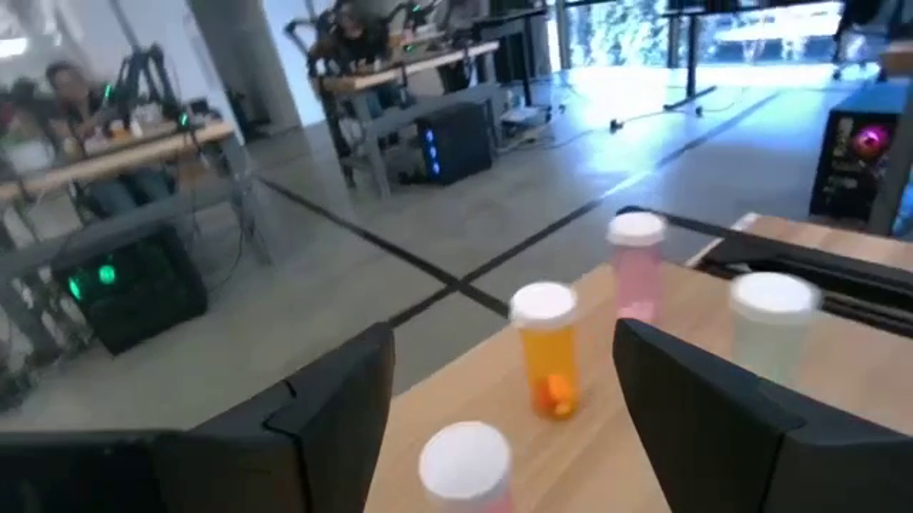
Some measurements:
Considering only the orange bottle @ x=544, y=349 and the pink bottle @ x=464, y=463, is the orange bottle @ x=544, y=349 in the foreground or the background?
Options: the foreground | the background
Answer: the background
Working up from the photo's lower edge, would the pink bottle @ x=464, y=463 be met later than the orange bottle @ x=544, y=349?
Options: no | yes
Answer: no
Starting a slow downward pan at the top of the picture, which would a viewer see before the other: the pink bottle @ x=464, y=463 or the orange bottle @ x=544, y=349?
Options: the orange bottle | the pink bottle
Answer: the orange bottle
